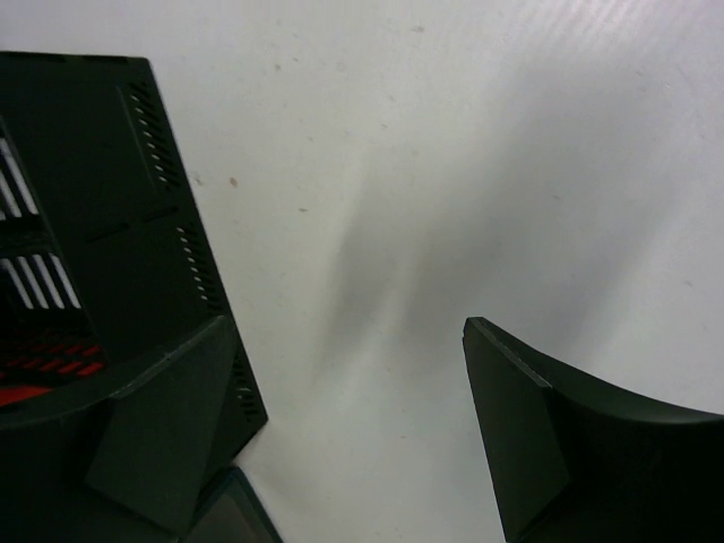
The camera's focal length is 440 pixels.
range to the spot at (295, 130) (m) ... 0.23
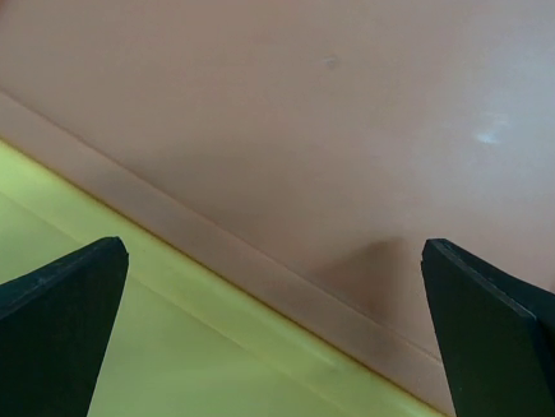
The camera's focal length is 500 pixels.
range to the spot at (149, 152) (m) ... 0.17
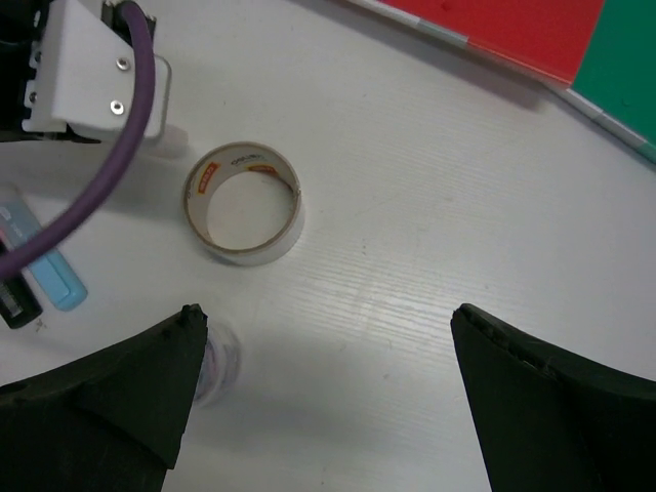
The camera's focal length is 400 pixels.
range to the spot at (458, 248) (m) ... 0.32
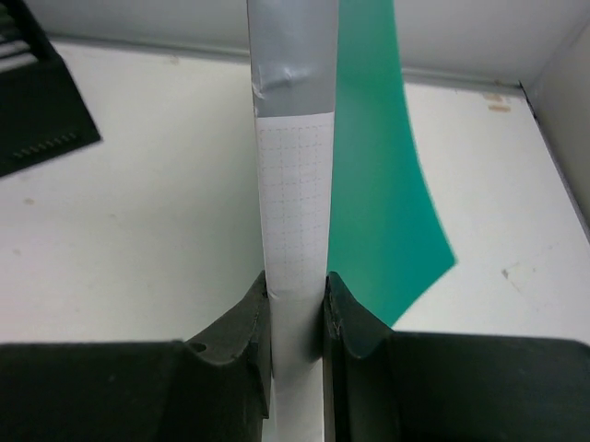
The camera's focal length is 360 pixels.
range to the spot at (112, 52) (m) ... 0.41
